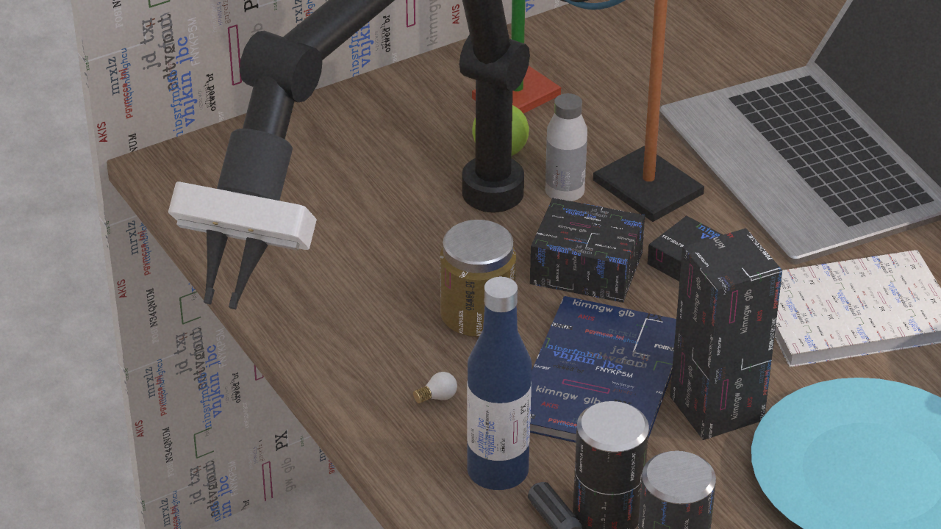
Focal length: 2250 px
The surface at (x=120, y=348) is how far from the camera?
275 cm.
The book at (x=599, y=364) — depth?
Its depth is about 228 cm.
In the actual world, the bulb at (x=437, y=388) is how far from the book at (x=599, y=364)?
Close to 17 cm.
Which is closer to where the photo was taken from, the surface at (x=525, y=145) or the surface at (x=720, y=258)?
the surface at (x=720, y=258)
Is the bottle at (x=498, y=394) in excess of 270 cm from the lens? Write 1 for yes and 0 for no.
0
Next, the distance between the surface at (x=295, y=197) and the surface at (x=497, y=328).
Roughly 53 cm in a straight line.
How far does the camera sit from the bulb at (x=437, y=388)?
Looks like 224 cm.
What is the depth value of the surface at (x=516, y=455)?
About 214 cm from the camera.
